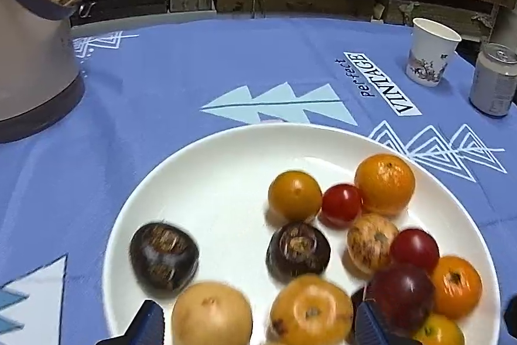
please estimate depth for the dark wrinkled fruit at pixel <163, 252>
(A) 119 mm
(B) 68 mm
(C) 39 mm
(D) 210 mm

(D)

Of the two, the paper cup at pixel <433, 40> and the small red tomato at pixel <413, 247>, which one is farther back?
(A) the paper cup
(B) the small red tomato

(A)

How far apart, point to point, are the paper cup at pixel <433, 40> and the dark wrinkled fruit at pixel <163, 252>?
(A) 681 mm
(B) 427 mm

(B)

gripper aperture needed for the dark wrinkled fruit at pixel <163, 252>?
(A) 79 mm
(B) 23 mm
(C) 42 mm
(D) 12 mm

(C)

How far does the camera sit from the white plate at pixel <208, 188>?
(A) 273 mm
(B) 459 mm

(A)

